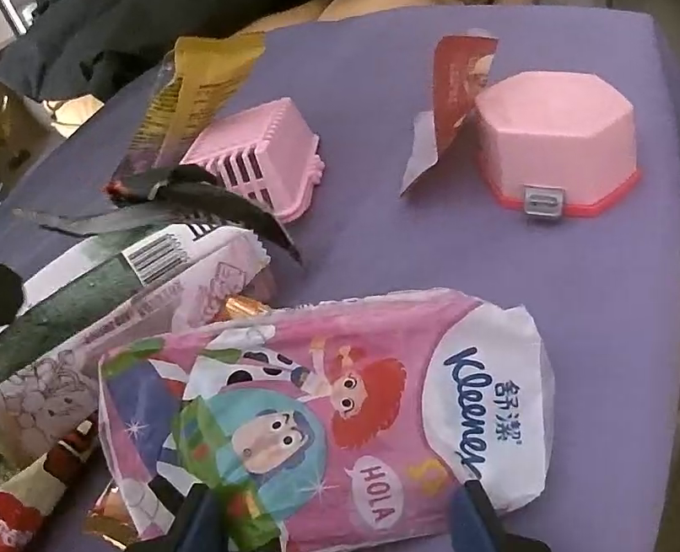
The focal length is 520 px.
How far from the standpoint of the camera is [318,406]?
0.118 metres

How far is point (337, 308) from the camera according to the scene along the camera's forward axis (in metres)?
0.128

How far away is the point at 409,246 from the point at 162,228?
0.090 metres

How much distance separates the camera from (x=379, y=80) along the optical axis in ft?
1.047

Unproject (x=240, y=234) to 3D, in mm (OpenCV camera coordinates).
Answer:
(-34, -15, 179)

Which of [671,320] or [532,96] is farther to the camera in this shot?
[532,96]

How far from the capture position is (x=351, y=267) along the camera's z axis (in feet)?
0.639

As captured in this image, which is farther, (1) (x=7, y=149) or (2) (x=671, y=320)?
(1) (x=7, y=149)

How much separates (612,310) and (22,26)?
2.048m

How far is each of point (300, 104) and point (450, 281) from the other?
19.9 cm

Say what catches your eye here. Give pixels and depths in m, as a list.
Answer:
- pink Kleenex tissue pack (326, 417): 0.117 m
- pink lidded box (554, 147): 0.169 m

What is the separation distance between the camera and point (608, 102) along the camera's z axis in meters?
0.172

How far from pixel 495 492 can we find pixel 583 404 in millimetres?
38

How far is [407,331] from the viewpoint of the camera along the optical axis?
0.124 meters

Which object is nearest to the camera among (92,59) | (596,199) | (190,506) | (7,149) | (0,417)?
(190,506)

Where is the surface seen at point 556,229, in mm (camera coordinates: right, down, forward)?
(78, -19, 179)

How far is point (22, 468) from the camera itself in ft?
0.445

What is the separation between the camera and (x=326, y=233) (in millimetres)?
216
